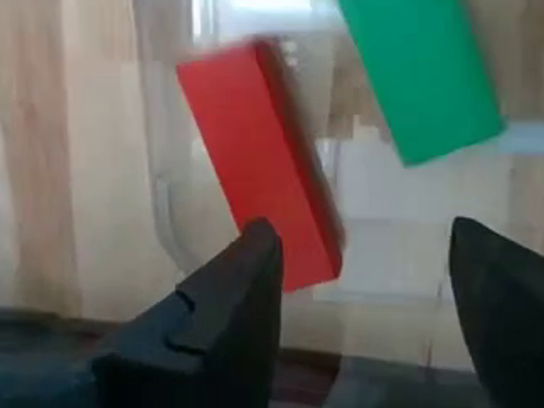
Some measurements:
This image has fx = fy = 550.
Along its longest axis, the red bar near (261,161) measures 3 inches.
The distance separating the green bar near (413,36) and the red bar near (261,161) is roughly 2 inches.
The camera's distance to the red bar near (261,161) comes out to 6 inches.
The z-distance from the camera to the green bar near (413,36) is 6 inches.
